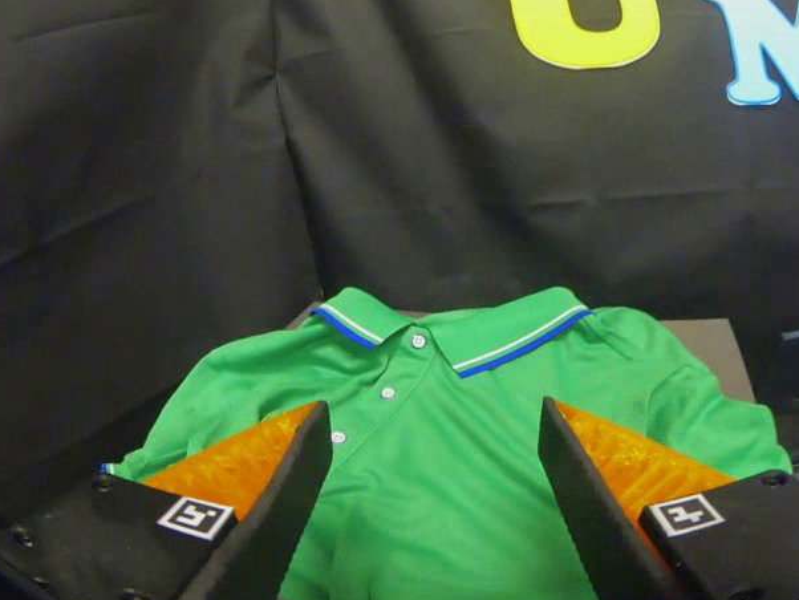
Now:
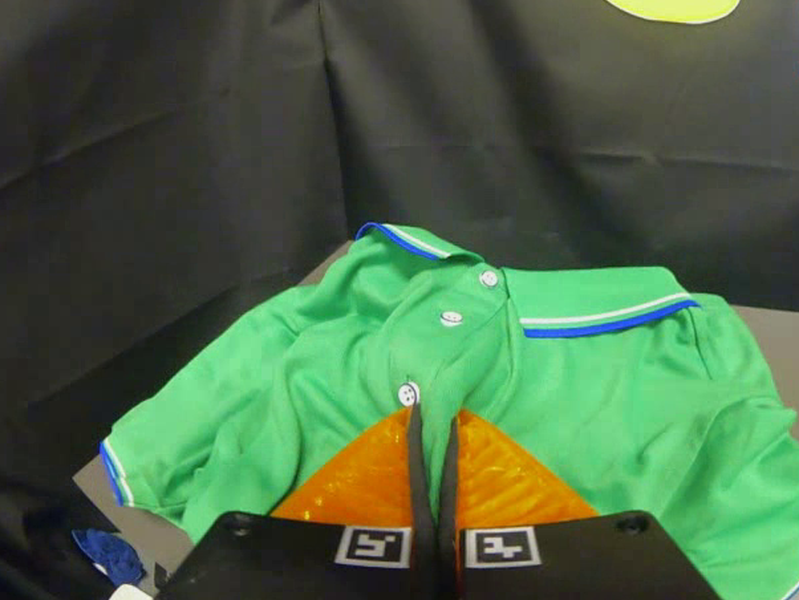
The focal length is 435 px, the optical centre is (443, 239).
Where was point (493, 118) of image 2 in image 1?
[443, 181]
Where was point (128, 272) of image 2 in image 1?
[124, 342]
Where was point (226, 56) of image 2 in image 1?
[196, 140]
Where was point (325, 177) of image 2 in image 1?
[297, 247]
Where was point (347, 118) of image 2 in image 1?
[311, 191]
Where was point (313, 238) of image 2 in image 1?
[291, 309]
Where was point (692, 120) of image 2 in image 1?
[627, 159]
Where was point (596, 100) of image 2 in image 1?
[536, 153]
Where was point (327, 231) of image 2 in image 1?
[303, 302]
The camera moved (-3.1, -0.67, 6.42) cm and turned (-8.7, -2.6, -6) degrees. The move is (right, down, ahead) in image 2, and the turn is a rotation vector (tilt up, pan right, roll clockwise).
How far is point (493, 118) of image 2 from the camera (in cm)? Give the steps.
Same point in image 1: (443, 181)
Lens distortion: too large to triangulate
Estimated depth ≈ 76.8 cm
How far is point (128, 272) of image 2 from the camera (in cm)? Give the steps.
Same point in image 1: (124, 342)
Lens distortion: too large to triangulate
Estimated depth ≈ 54.8 cm
